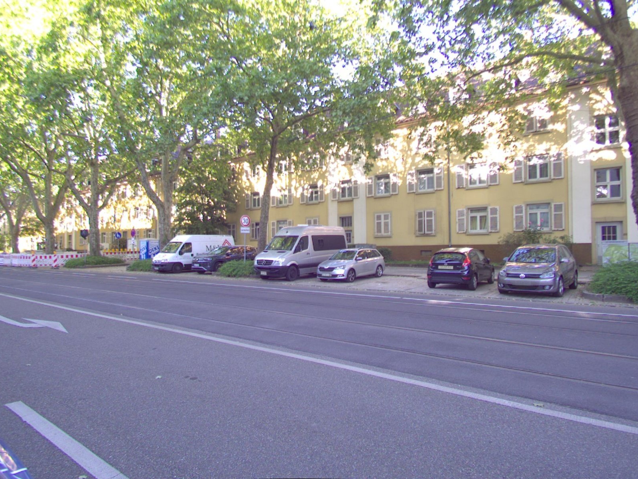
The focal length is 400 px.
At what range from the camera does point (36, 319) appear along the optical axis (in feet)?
26.9

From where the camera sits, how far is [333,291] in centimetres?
1364

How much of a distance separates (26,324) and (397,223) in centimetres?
2510

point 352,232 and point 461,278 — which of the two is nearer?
point 461,278

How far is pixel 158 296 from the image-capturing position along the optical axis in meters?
12.0

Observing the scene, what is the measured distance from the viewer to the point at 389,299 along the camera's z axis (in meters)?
10.9

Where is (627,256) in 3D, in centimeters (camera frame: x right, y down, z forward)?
(1086, 57, 1449)

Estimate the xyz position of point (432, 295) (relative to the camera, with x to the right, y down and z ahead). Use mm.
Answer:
(3716, 1781, 13286)

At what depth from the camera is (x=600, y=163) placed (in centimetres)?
2251

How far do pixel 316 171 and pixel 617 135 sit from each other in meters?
20.5

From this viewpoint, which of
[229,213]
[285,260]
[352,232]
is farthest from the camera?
[229,213]

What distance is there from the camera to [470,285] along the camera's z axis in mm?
14198

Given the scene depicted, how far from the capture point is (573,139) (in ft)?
76.3

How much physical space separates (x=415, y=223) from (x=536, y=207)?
7585 millimetres

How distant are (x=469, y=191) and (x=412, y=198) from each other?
3.94m

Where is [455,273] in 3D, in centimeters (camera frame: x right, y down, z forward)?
(477, 113, 1408)

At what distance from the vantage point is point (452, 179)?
89.9 feet

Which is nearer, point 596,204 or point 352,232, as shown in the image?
point 596,204

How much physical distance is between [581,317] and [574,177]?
60.6ft

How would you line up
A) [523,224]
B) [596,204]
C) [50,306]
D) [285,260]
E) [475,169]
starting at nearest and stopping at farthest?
[50,306] → [285,260] → [596,204] → [523,224] → [475,169]

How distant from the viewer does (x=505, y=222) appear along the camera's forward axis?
25461mm

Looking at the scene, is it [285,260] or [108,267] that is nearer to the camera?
[285,260]

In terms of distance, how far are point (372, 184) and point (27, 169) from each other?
37.8m
